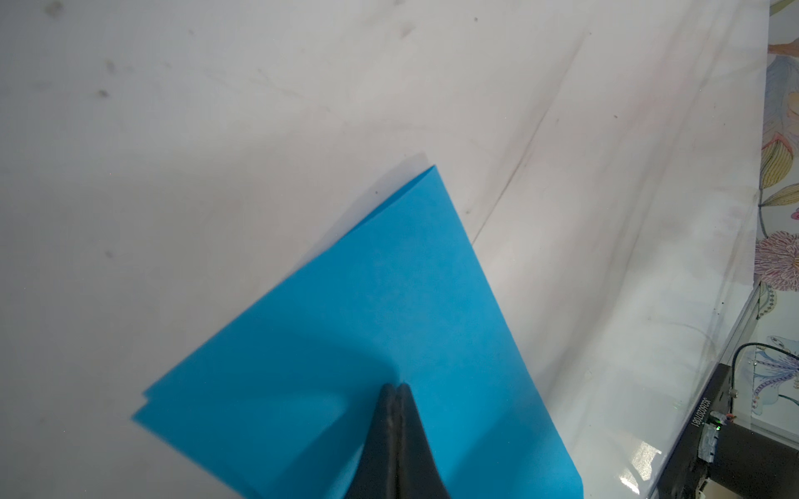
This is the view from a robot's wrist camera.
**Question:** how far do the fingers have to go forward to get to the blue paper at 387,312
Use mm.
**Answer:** Around 13 millimeters to go.

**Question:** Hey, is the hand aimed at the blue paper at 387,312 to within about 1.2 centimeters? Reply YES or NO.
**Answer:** NO

